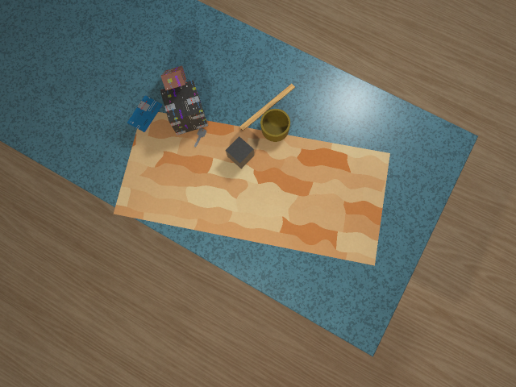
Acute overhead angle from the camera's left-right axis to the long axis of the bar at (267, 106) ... 41°
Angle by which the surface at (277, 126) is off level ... 0°
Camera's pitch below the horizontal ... 77°
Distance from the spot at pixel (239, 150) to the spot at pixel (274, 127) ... 11.8 cm
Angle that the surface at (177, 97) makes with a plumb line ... 90°
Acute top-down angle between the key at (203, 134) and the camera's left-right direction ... 65°
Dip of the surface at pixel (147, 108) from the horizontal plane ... 0°
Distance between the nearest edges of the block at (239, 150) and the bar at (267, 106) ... 3.2 cm
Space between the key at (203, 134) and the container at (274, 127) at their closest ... 13.6 cm
